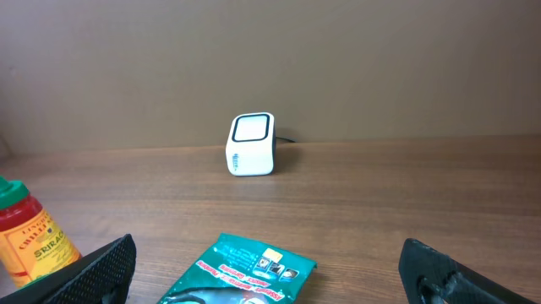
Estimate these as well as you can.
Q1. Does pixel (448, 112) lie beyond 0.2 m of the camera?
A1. Yes

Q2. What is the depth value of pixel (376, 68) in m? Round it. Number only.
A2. 0.54

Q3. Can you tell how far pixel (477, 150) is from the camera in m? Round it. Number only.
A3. 0.50

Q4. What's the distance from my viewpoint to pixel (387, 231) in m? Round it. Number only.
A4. 0.35

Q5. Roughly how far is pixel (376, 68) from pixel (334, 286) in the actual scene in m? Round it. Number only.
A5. 0.42

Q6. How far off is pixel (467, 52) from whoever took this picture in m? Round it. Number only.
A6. 0.49

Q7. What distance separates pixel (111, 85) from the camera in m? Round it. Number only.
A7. 0.69

